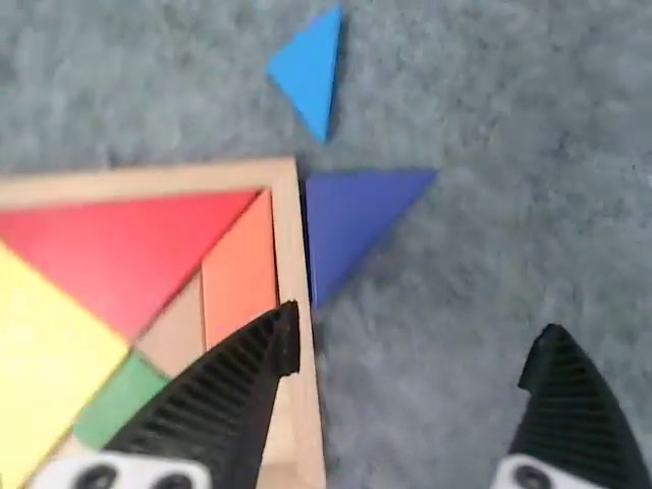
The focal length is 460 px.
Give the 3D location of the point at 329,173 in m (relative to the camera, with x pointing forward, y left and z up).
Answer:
(0.172, -0.003, 0.024)

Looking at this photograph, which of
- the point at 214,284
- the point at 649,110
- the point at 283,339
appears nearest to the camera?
the point at 283,339

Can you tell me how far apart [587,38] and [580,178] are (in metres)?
0.055

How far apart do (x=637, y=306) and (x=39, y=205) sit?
226mm

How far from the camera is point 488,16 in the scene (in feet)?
0.581

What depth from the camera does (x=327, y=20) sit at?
16.3 centimetres

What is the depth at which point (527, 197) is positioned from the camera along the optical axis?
0.180 m

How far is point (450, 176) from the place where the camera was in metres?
0.177

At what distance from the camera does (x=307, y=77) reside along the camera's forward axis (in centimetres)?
16.3

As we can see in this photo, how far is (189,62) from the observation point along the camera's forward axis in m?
0.168

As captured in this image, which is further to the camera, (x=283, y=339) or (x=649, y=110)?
(x=649, y=110)

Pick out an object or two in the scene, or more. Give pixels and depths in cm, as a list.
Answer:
- light blue triangle (311, 68): 16.3 cm
- dark blue triangle (351, 213): 16.5 cm

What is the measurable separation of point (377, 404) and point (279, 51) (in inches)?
5.39

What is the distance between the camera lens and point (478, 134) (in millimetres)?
177

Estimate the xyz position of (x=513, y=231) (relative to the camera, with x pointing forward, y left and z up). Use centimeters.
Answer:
(17.9, -7.5, 0.3)

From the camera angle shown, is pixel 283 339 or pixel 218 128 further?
pixel 218 128

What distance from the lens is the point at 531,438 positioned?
8.2cm

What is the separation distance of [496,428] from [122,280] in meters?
0.150
